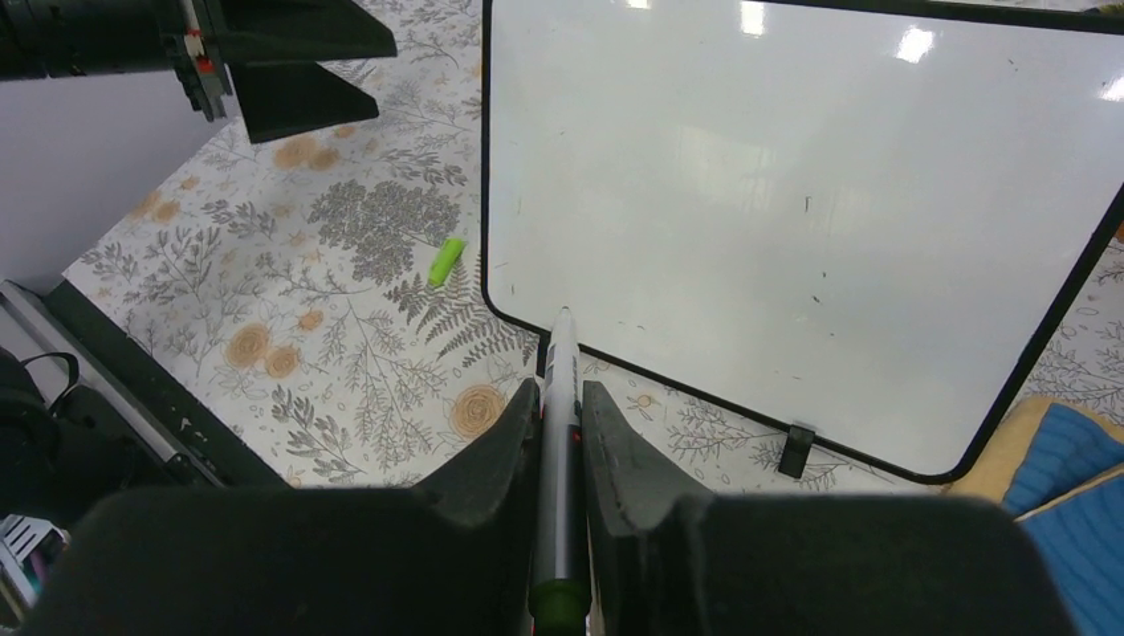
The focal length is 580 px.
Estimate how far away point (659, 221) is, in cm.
30.7
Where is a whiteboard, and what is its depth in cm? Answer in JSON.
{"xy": [802, 186], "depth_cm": 26.3}
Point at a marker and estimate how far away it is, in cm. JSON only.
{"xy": [560, 569], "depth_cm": 8.4}
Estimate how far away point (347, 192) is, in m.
0.526
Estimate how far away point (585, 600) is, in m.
0.082
